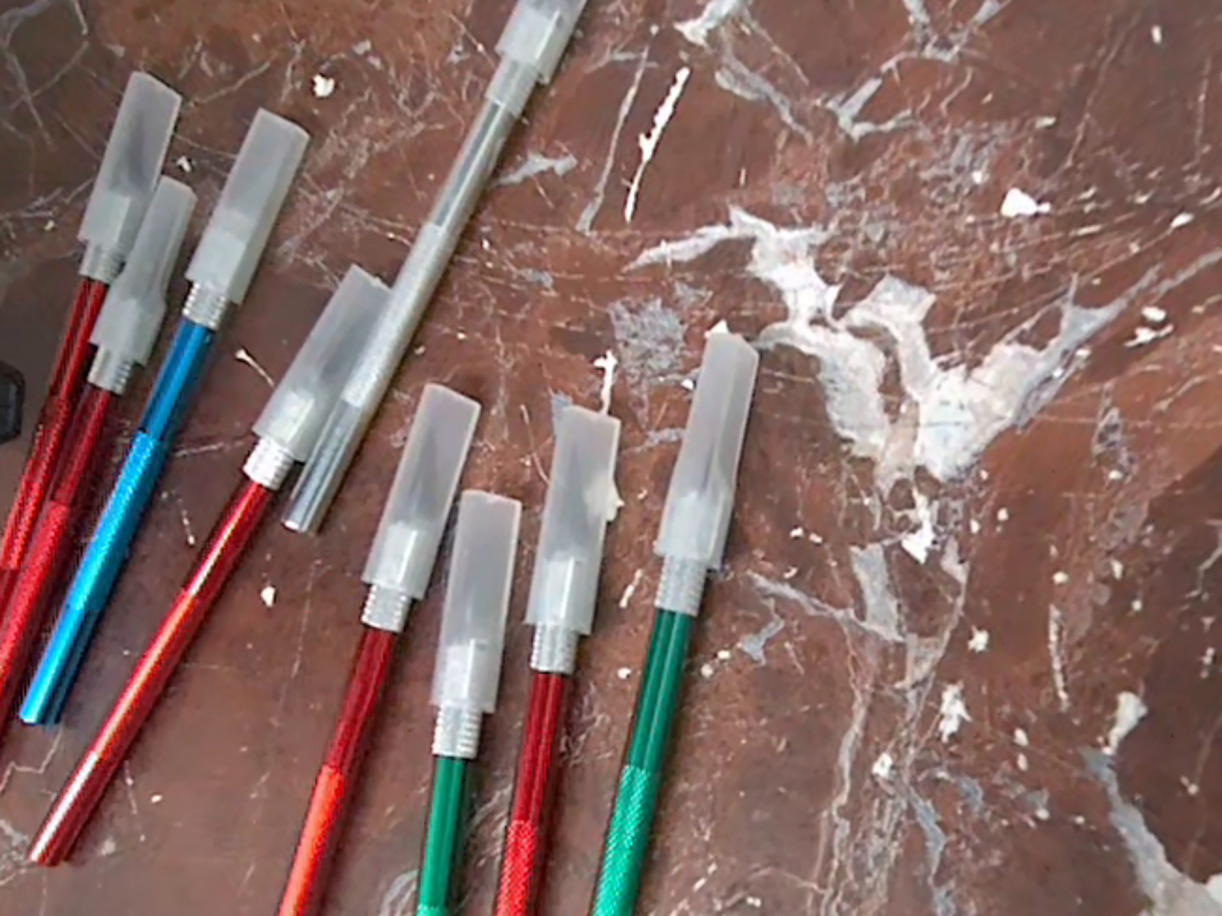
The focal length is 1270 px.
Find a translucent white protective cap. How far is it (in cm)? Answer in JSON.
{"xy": [267, 160], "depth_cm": 28.8}
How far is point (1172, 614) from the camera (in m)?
0.209
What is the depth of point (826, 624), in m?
0.231
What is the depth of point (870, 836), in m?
0.221
